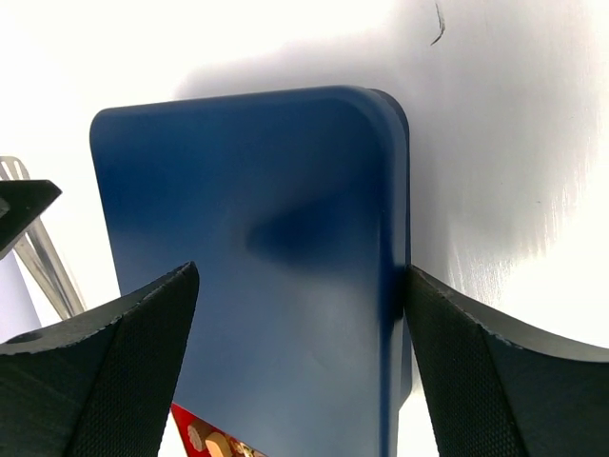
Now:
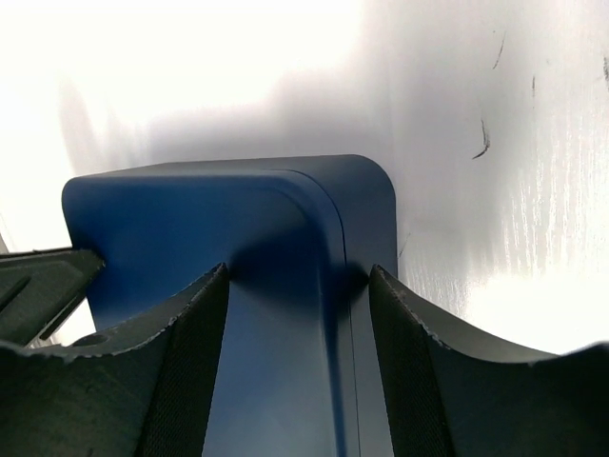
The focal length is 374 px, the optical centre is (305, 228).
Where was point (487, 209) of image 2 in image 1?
[448, 93]
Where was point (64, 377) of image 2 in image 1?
on the gripper
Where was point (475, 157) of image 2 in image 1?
[433, 43]
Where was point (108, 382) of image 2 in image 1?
on the gripper
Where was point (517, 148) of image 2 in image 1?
[469, 25]
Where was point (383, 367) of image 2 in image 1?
on the gripper
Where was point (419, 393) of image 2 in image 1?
on the gripper
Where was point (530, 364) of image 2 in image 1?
on the gripper
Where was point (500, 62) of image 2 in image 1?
out of view
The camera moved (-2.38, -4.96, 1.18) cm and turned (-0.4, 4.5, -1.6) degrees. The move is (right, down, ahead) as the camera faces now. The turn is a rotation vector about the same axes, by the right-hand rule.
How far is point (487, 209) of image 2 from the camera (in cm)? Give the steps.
Match in image 1: (448, 93)
Lens distortion: small
With the camera's turn undone = (448, 93) rotated by (0.4, -4.5, 1.6) degrees = (419, 97)
Shift in y = 97 − 209 = -112 px
Pixels from centre = 97 − 228 = -131 px
Depth = (focal length × move down − pixels from centre × move ahead) ÷ shift = (374 × (-4.96) − (-131) × 1.18) ÷ (-112) = (-1855.04 − (-154.58)) ÷ (-112) = -1700.46 ÷ (-112) = 15.2 cm
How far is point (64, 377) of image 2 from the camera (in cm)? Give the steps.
Match in image 1: it moves with the camera, so can't triangulate
Depth ≈ 4.8 cm
